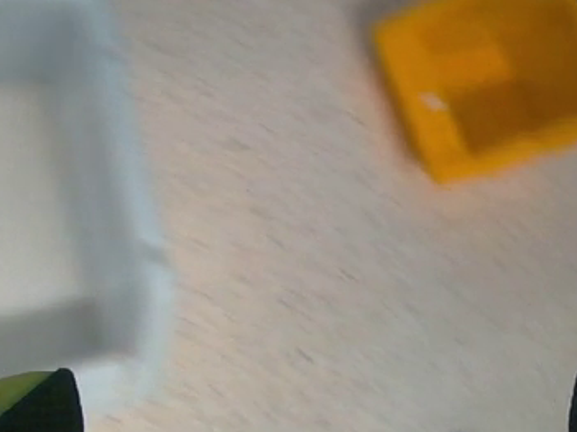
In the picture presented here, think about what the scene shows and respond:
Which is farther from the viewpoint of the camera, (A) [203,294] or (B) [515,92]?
(B) [515,92]

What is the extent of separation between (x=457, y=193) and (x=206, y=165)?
0.653 feet

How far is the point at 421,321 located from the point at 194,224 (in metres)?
0.164

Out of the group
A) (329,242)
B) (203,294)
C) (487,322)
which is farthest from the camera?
(487,322)

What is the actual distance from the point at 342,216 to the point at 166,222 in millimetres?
116

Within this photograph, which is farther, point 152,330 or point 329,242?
point 329,242

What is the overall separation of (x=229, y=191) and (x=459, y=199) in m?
0.186

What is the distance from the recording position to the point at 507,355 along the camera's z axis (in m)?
0.447

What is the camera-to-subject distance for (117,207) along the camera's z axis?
269mm

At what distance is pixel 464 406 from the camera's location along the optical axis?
415mm

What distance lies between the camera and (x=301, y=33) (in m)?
0.433

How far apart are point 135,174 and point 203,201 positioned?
0.101 metres

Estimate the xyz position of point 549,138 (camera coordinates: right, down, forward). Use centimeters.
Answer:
(17.9, -5.3, 42.6)

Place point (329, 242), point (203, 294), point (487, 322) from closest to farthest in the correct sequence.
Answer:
point (203, 294), point (329, 242), point (487, 322)

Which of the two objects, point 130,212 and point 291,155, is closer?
point 130,212

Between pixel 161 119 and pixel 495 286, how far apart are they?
26.4 cm

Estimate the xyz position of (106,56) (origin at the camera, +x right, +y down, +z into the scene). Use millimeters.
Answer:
(-77, -67, 270)

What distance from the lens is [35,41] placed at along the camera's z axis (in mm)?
294

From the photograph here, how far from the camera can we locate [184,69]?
0.378 metres

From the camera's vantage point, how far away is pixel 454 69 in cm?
50.2

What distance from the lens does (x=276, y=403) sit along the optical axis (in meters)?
0.351

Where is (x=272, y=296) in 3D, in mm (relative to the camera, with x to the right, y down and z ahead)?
(-9, 45, 367)

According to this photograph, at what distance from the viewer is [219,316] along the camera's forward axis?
1.141 feet
